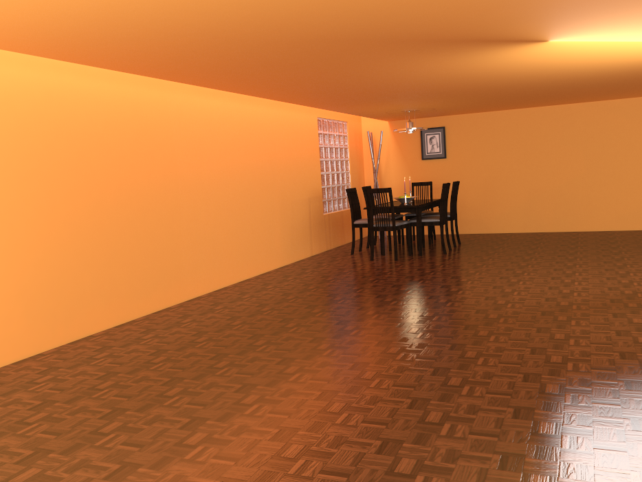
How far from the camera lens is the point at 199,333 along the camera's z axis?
13.2 ft

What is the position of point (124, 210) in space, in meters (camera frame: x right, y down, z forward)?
(-1.44, -0.22, 4.50)

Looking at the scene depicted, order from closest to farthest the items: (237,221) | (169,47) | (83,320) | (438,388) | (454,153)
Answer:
(438,388) < (169,47) < (83,320) < (237,221) < (454,153)

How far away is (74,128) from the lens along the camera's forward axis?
4072mm

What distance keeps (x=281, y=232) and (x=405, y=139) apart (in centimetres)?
313

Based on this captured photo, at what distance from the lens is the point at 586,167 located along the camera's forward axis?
8.07 meters

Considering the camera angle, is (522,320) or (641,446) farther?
(522,320)

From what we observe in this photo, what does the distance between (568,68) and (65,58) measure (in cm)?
376

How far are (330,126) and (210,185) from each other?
121 inches

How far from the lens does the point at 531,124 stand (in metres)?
8.28

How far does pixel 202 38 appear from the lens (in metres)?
3.12

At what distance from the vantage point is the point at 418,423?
2374 millimetres

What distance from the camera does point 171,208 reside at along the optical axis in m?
5.00

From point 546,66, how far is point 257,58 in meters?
2.38

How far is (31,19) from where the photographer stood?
2.59 m

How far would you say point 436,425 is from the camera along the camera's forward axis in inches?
92.0

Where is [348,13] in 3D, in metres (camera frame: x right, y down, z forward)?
(0.13, -1.05, 2.79)

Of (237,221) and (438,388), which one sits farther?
(237,221)

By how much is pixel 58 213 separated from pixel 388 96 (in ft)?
11.1

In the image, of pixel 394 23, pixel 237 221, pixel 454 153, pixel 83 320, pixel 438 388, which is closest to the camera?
pixel 438 388

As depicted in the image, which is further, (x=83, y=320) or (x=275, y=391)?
(x=83, y=320)

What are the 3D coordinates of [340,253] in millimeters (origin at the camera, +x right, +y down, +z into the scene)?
(244, 153, 7581)

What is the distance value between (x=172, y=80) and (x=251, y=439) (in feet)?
9.30
